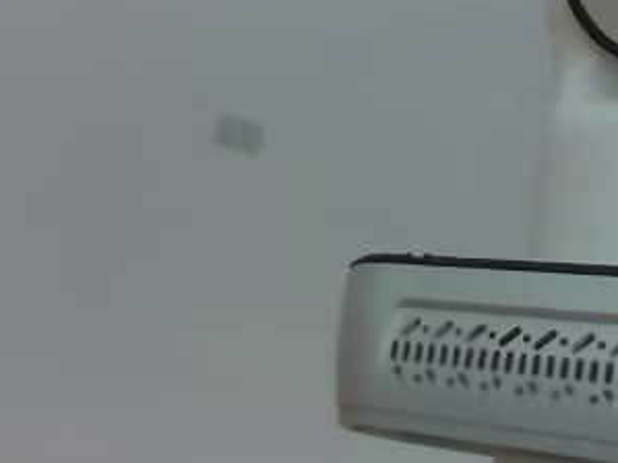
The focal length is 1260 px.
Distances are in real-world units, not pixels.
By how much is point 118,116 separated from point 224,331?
0.512ft

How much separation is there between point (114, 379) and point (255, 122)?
19.5 centimetres

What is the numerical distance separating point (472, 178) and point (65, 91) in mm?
266

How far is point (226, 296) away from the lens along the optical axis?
2.671 feet

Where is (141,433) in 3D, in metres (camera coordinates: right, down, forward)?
(-0.111, 0.135, 0.832)

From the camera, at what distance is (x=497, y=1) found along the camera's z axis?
30.46 inches

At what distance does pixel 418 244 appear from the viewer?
79.5cm

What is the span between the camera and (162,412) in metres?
0.828

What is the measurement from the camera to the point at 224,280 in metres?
0.813

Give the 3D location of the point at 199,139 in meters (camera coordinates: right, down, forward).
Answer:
(-0.070, -0.059, 0.806)

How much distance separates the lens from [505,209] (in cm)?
78.7

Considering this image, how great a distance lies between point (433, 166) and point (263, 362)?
0.543 feet

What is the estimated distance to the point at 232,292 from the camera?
814 millimetres

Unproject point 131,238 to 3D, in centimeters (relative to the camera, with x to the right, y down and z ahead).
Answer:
(-11.6, 0.5, 81.9)

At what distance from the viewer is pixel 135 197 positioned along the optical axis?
0.816 meters

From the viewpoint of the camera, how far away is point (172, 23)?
80.0 cm

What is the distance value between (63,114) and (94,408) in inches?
7.79

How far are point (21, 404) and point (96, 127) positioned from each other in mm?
197
